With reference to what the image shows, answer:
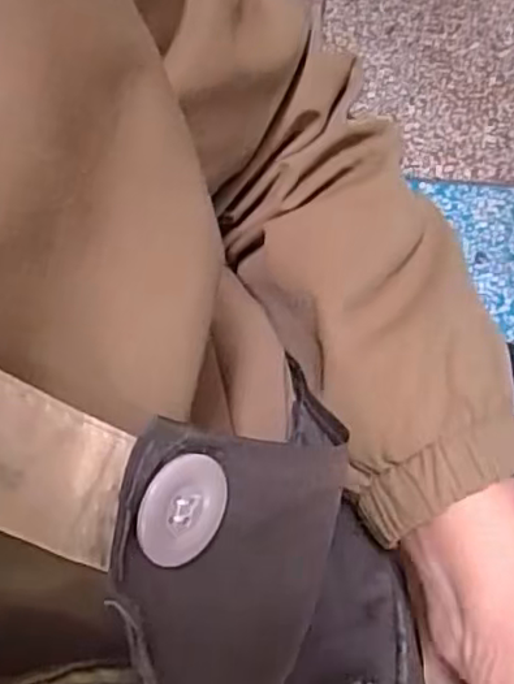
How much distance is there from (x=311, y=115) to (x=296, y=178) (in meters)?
0.025

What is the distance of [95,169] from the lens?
0.150 meters

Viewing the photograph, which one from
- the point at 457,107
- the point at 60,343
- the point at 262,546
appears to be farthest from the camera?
the point at 457,107

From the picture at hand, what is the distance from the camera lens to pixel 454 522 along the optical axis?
0.274 m

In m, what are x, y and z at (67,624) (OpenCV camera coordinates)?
(-0.039, 0.058, 0.165)

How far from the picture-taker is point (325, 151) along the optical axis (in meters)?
0.301

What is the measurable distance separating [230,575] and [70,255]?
0.303 ft

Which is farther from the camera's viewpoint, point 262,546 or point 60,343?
point 262,546

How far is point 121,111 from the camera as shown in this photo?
0.152 m

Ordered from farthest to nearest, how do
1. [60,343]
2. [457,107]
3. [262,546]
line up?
[457,107] > [262,546] > [60,343]

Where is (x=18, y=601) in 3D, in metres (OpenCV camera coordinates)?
(-0.047, 0.051, 0.159)

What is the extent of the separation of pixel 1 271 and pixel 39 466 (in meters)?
0.038

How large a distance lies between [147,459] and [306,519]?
0.235 ft

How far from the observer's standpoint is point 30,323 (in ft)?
0.503

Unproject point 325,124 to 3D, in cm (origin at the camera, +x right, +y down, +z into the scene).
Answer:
(2.7, -8.5, 29.7)

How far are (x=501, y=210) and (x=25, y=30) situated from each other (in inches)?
40.52

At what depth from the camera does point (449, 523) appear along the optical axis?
10.80 inches

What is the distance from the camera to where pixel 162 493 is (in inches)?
6.61

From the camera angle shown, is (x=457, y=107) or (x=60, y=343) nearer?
(x=60, y=343)

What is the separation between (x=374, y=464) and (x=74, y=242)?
0.158 meters

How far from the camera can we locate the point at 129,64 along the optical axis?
151 millimetres

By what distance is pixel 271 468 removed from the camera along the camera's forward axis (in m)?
0.196
